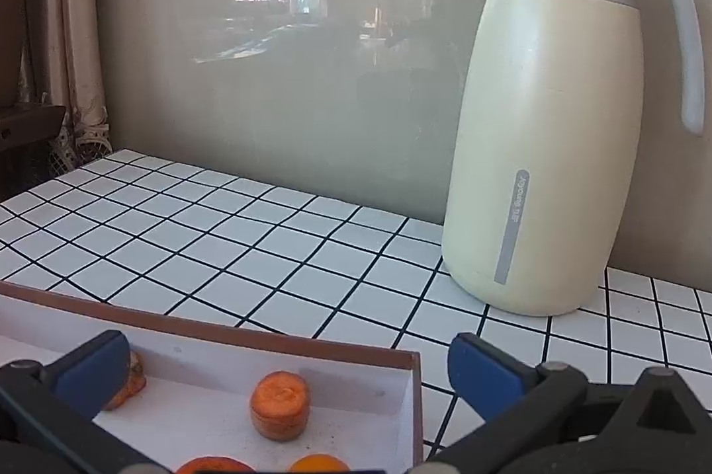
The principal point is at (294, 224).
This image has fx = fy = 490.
where is the brown carrot stub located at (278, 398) relative to the camera? answer as x, y, z in centimeters, using x right, y down, z forward.
(-0.5, 8.2, 21.9)
